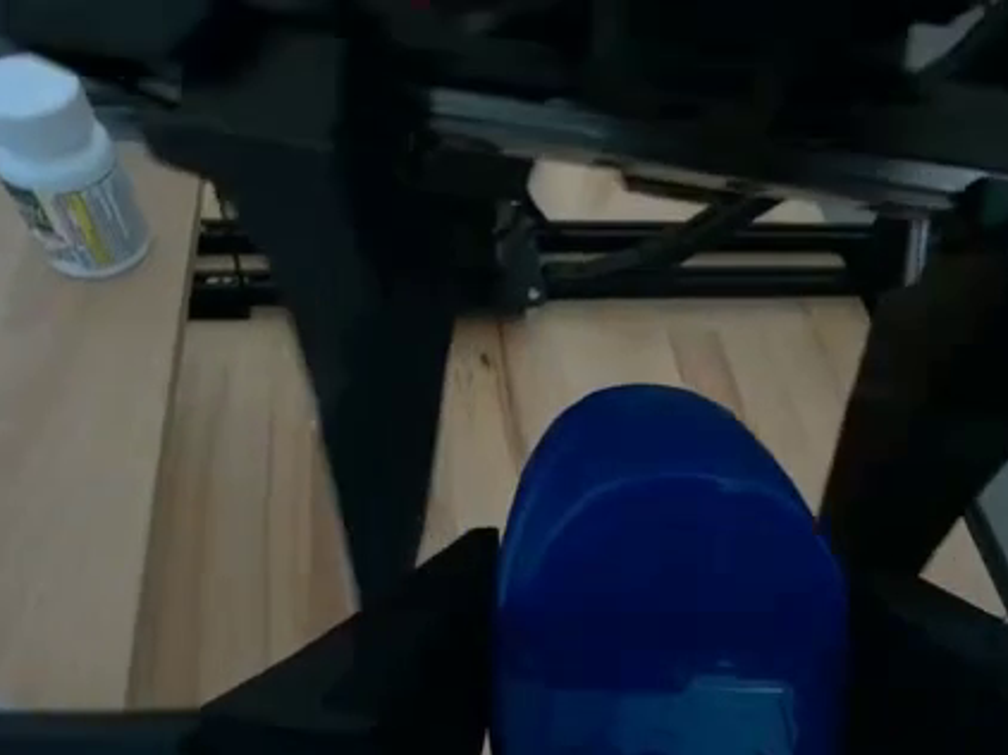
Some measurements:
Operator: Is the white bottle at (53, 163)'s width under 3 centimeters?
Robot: No
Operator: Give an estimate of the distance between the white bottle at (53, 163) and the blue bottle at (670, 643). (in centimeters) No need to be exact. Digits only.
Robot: 39
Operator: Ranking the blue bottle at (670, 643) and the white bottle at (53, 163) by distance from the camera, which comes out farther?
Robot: white bottle
